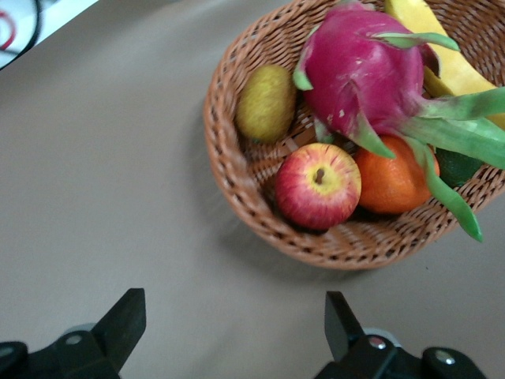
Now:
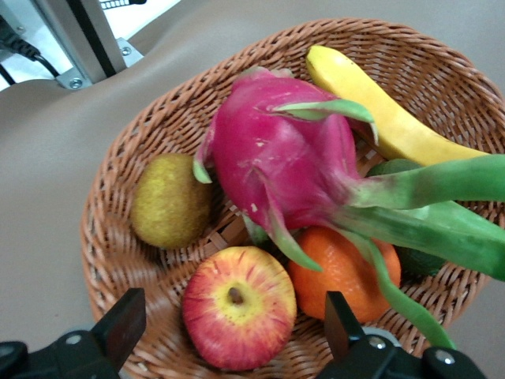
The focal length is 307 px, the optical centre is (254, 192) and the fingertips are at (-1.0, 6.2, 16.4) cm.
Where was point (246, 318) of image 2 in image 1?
[328, 191]
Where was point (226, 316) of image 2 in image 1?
[313, 188]
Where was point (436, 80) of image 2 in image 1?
[493, 31]
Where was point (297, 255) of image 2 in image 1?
[377, 147]
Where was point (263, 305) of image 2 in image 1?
[340, 184]
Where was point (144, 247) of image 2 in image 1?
[240, 140]
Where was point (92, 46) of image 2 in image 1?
out of view
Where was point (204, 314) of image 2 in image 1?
[299, 185]
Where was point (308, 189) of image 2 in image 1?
[387, 103]
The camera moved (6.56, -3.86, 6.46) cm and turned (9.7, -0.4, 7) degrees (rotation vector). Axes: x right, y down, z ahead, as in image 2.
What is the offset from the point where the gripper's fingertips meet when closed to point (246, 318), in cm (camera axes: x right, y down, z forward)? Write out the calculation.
In image 1: (328, 191)
Lens distortion: small
With the camera's turn undone = (328, 191) rotated by (-9.7, 0.4, -7) degrees = (334, 234)
Disparity in x = 334 - 246 = 88 px
Pixels from centre = 334 - 254 = 80 px
Depth = (focal length × move right - pixels from centre × move ahead) / disparity = (307 × 6.56 - 80 × 6.46) / 88 = (2013.92 - 516.8) / 88 = 1497.12 / 88 = 17.0 cm
Right of the camera = (x - centre x) × depth / focal length = (246 - 254) × 17.0 / 307 = -0.4 cm
Down from the camera = (y - centre y) × depth / focal length = (318 - 192) × 17.0 / 307 = 7.0 cm
Offset = (right, down, depth) - fingertips = (-0.4, 7.0, 17.0) - (-1.0, 6.2, 16.4) = (0.6, 0.8, 0.6) cm
Would the fingertips close on that exact spot? yes
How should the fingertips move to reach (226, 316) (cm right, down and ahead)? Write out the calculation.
In image 1: (313, 188)
Lens distortion: small
With the camera's turn undone = (313, 188) rotated by (-9.7, 0.4, -7) degrees = (318, 233)
Disparity in x = 318 - 226 = 92 px
Pixels from centre = 318 - 254 = 64 px
Depth = (focal length × move right - pixels from centre × move ahead) / disparity = (307 × 6.56 - 64 × 6.46) / 92 = (2013.92 - 413.44) / 92 = 1600.48 / 92 = 17.4 cm
Right of the camera = (x - centre x) × depth / focal length = (226 - 254) × 17.4 / 307 = -1.6 cm
Down from the camera = (y - centre y) × depth / focal length = (316 - 192) × 17.4 / 307 = 7.0 cm
Offset = (right, down, depth) - fingertips = (-1.6, 7.0, 17.4) - (-1.0, 6.2, 16.4) = (-0.6, 0.8, 1.0) cm
Would the fingertips close on that exact spot? maybe
